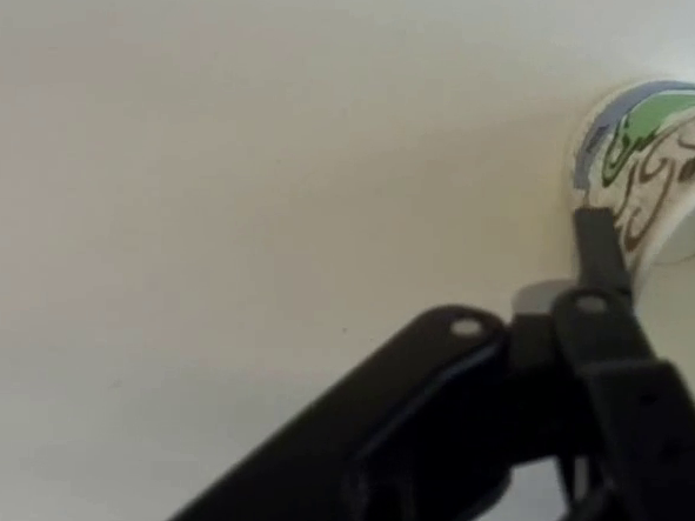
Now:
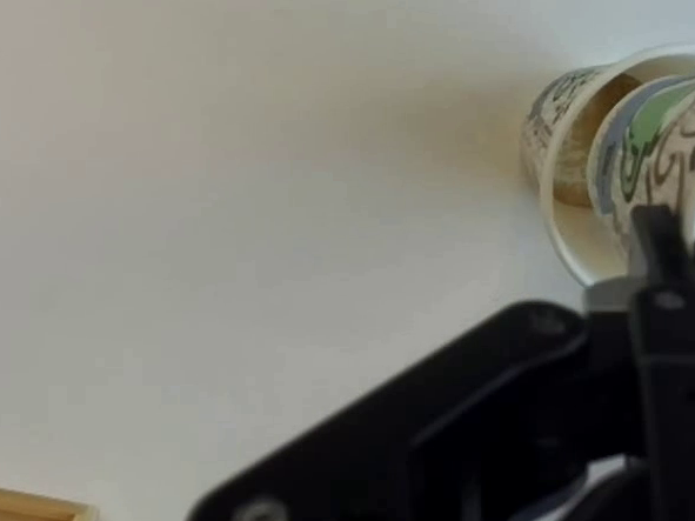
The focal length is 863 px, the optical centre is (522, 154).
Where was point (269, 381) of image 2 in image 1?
out of view
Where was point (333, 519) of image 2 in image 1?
on the gripper
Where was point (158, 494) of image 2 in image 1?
out of view
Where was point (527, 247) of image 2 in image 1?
out of view
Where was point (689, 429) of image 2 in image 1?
on the gripper
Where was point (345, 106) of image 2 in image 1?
out of view
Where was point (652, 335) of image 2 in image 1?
on the gripper
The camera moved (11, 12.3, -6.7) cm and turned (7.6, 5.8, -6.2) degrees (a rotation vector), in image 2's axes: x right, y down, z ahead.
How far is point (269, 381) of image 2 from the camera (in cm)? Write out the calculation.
Match in image 1: out of view, so can't triangulate
Estimated depth ≈ 36.7 cm
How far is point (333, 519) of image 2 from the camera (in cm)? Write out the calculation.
Match in image 1: it moves with the camera, so can't triangulate
Estimated depth ≈ 8.6 cm
